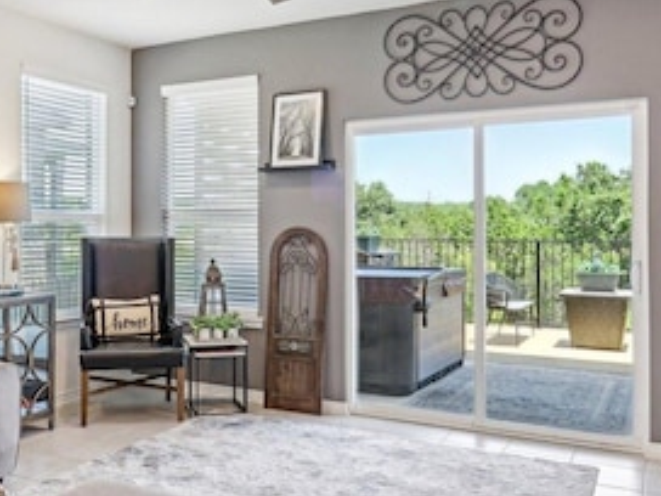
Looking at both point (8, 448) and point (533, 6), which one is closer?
point (8, 448)

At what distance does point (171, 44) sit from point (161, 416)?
290 cm

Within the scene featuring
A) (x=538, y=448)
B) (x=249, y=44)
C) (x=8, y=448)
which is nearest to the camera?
(x=8, y=448)

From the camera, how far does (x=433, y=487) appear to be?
3.79 meters

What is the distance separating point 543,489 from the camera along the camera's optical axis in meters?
3.83

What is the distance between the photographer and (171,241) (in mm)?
5338

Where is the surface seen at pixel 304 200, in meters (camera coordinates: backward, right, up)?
(-5.36, -0.21, 0.35)

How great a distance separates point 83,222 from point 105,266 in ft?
1.76

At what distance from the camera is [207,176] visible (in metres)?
5.70

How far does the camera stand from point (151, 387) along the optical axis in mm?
5123

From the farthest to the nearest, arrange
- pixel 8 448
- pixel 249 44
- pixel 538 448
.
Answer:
pixel 249 44 → pixel 538 448 → pixel 8 448

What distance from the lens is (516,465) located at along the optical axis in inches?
164

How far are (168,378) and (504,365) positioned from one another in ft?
7.38

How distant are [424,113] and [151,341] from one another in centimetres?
244

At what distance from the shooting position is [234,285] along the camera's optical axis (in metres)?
5.65

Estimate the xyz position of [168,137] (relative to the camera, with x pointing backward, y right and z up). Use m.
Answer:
(-5.83, -1.33, 0.90)

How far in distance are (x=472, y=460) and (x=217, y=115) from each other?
3.10 m

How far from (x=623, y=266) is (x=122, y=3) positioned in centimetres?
351

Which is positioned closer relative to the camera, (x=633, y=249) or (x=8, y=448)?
(x=8, y=448)

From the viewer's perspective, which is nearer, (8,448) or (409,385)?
(8,448)

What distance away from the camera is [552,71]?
469 cm

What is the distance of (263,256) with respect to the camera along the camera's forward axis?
217 inches

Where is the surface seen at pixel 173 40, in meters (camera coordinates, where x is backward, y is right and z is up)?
(-5.67, -1.26, 1.65)
